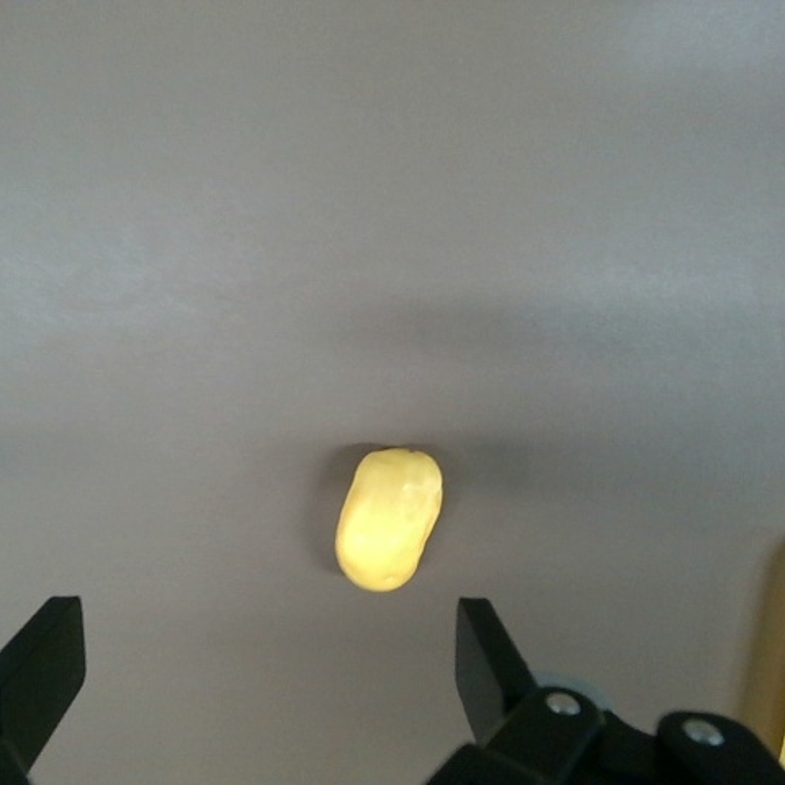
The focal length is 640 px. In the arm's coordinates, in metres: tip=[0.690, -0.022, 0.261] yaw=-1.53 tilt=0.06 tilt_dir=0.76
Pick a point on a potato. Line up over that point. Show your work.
Potato: at (390, 520)
Going straight down, the gripper lands at: (310, 476)
Offset right in the picture ≈ 0.048 m
Offset up in the picture ≈ -0.019 m
Picture right, in the arm's axes = (cos(yaw), sin(yaw)) = (cos(-1.53), sin(-1.53)) = (0.041, -0.999)
Picture up, in the arm's axes = (-sin(yaw), cos(yaw)) = (0.999, 0.041)
Move = offset right * picture right + offset up * picture up = 0.048 * (0.041, -0.999) + (-0.019) * (0.999, 0.041) = (-0.017, -0.049) m
Target = tip + move = (0.690, -0.022) + (-0.017, -0.049) = (0.673, -0.071) m
Length of the move = sqrt((-0.017)^2 + (-0.049)^2) = 0.052 m
Lined up before the move (within 0.02 m)? 0.052 >= 0.02, so no
